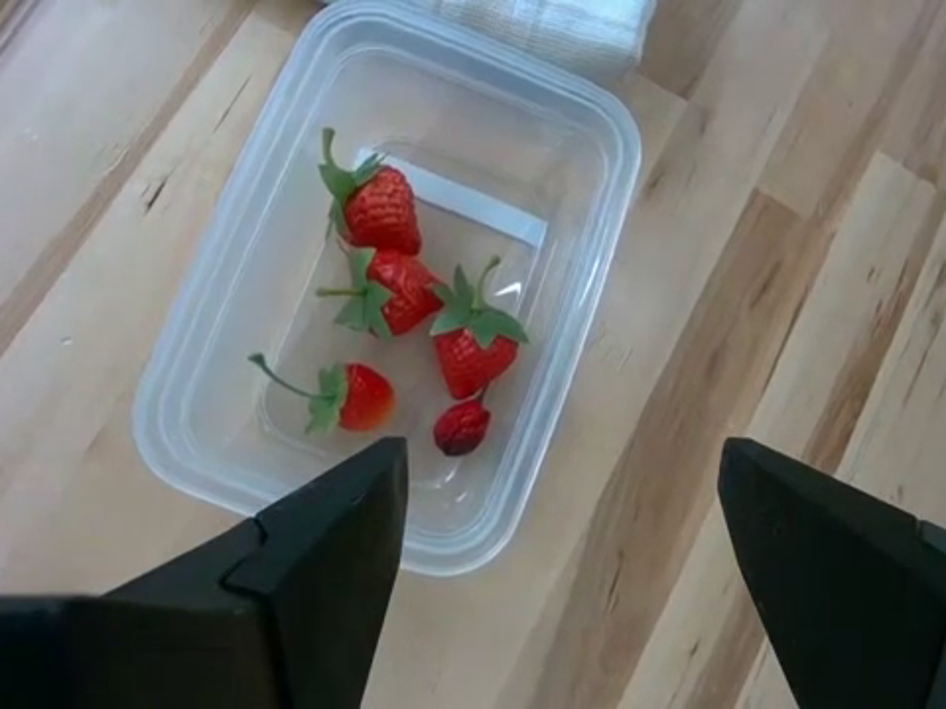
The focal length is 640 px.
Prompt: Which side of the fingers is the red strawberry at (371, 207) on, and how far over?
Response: 6.3 cm left.

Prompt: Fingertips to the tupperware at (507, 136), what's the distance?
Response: About 20.0 cm.

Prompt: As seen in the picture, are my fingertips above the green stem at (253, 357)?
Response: No.

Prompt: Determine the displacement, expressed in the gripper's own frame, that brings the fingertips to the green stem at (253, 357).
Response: 11.1 cm left, 2.6 cm down, 13.0 cm forward.

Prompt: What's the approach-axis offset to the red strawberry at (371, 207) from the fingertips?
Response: About 13.6 cm.

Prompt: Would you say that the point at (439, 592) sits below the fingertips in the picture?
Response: Yes.

